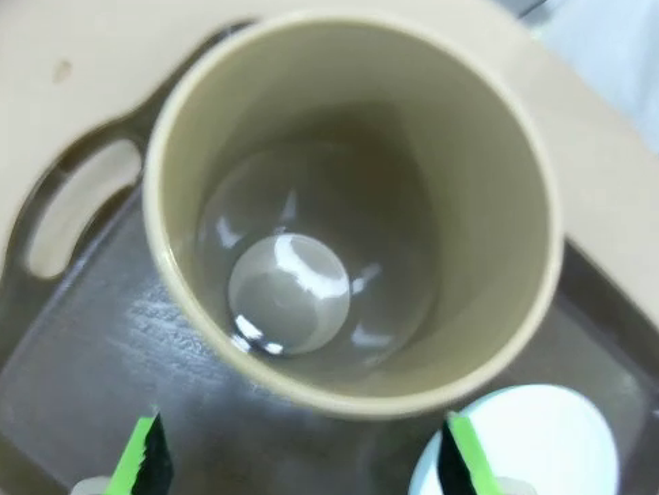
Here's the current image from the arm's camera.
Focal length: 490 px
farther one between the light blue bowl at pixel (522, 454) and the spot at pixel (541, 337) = The spot at pixel (541, 337).
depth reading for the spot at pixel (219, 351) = 0.084 m.
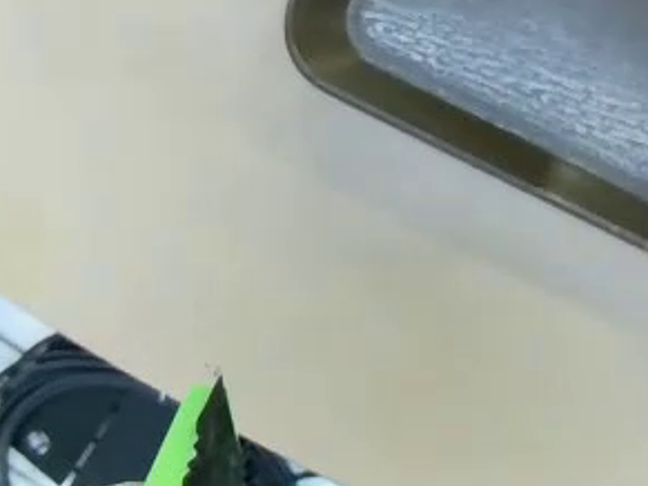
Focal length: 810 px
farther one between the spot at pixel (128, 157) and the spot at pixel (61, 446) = The spot at pixel (61, 446).
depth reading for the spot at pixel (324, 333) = 0.357 m.
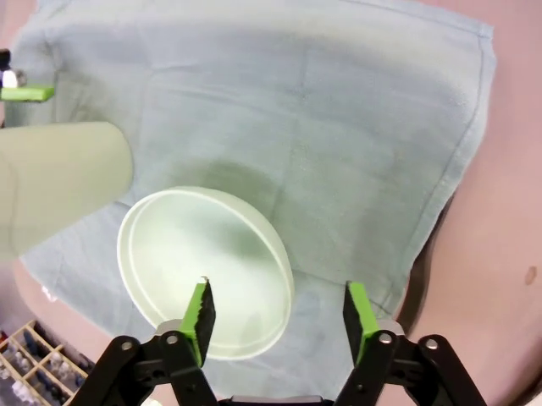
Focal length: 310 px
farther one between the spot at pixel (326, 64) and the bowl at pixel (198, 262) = The bowl at pixel (198, 262).
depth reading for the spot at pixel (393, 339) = 0.093 m.
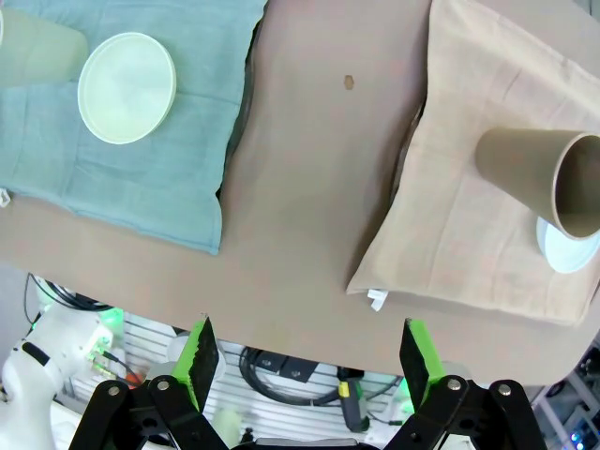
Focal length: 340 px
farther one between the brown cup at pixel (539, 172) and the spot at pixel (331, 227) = The spot at pixel (331, 227).
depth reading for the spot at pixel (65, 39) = 0.269 m.
